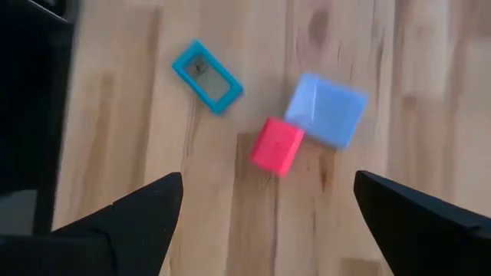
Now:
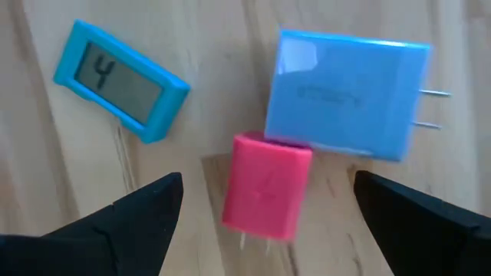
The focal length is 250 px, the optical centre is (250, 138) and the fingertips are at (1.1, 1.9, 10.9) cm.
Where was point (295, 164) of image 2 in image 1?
[294, 137]
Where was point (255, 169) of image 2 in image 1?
[274, 134]
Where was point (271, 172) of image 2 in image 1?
[282, 137]
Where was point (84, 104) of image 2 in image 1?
[178, 85]
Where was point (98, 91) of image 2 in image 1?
[194, 79]
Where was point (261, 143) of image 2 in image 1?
[281, 122]
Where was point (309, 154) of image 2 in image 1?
[302, 134]
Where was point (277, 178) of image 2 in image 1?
[283, 141]
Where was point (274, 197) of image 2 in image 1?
[280, 150]
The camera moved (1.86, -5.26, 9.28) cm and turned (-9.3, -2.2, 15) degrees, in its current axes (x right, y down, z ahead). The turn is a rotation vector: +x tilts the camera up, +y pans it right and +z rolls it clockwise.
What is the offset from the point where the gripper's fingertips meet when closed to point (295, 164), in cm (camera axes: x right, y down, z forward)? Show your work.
Match in image 1: (294, 137)
Lens distortion: small
Without the rotation = (294, 137) rotated by (9.3, 2.2, -15) degrees = (298, 83)
Disparity in y = 83 - 164 = -81 px
Pixels from centre = 83 - 138 = -55 px
Depth = (focal length * move down - pixels from centre * move ahead) / disparity = (250 * (-5.26) - (-55) * 9.28) / (-81) = (-1315 - (-510.4)) / (-81) = -804.6 / (-81) = 9.9 cm
Right of the camera = (x - centre x) * depth / focal length = (295 - 250) * 9.9 / 250 = 1.8 cm
Down from the camera = (y - centre y) * depth / focal length = (164 - 138) * 9.9 / 250 = 1.0 cm
Offset = (right, down, depth) - fingertips = (1.8, 1.0, 9.9) - (1.1, 1.9, 10.9) = (0.7, -0.9, -1.0) cm
Would closing now pinch that exact spot? maybe
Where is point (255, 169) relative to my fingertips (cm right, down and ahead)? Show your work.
Match in image 1: (274, 134)
Lens distortion: small
Without the rotation = (274, 134) rotated by (9.3, 2.2, -15) degrees = (277, 86)
Disparity in y = 86 - 169 = -83 px
Pixels from centre = 86 - 138 = -52 px
Depth = (focal length * move down - pixels from centre * move ahead) / disparity = (250 * (-5.26) - (-52) * 9.28) / (-83) = (-1315 - (-482.56)) / (-83) = -832.44 / (-83) = 10.0 cm
Right of the camera = (x - centre x) * depth / focal length = (255 - 250) * 10.0 / 250 = 0.2 cm
Down from the camera = (y - centre y) * depth / focal length = (169 - 138) * 10.0 / 250 = 1.2 cm
Offset = (right, down, depth) - fingertips = (0.2, 1.2, 10.0) - (1.1, 1.9, 10.9) = (-0.9, -0.7, -0.9) cm
Would closing now pinch that exact spot? yes
